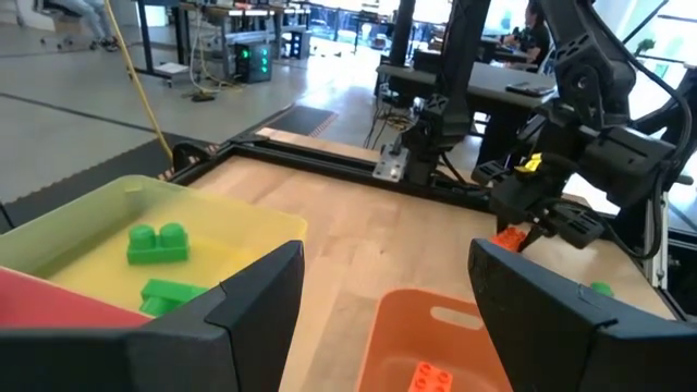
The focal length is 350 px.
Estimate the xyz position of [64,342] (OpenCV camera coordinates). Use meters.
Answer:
(-0.029, 0.015, 0.036)

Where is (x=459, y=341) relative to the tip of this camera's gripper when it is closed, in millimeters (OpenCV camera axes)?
(90, 113, 216)

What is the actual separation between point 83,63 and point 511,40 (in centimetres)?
497.8

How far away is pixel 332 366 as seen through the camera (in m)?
0.328

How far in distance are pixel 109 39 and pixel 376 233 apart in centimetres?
601.6

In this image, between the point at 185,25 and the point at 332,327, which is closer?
the point at 332,327

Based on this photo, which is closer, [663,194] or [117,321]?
[117,321]

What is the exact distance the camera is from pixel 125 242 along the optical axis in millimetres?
432

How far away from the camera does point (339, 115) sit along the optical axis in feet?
12.581

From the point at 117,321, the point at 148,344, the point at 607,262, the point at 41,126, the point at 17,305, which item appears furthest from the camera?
the point at 41,126

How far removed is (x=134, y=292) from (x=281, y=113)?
3.479 m

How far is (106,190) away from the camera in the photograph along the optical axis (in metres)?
0.420

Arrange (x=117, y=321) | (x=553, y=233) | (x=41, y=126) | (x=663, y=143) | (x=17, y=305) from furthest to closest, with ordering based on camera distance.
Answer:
1. (x=41, y=126)
2. (x=553, y=233)
3. (x=663, y=143)
4. (x=17, y=305)
5. (x=117, y=321)

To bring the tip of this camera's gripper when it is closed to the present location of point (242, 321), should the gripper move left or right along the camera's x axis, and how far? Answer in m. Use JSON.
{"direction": "left", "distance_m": 0.030}

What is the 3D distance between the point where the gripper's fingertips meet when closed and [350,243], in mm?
392

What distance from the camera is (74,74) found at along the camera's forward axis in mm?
3891

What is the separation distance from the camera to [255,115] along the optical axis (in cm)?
353.7

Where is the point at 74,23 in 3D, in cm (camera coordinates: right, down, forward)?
(-397.1, -252.5, 500.1)

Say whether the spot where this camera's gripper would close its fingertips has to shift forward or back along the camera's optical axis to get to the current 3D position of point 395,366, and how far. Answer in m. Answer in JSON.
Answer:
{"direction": "forward", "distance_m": 0.222}

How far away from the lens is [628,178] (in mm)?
362

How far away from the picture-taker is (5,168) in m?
2.093

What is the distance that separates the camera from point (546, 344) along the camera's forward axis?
69 millimetres

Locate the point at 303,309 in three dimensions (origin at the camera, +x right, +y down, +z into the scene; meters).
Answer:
(-0.052, 0.120, 0.382)

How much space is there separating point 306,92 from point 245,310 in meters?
4.716

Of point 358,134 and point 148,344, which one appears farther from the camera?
point 358,134

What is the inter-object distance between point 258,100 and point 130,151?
1.765 metres

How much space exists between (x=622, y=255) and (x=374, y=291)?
1.442 ft
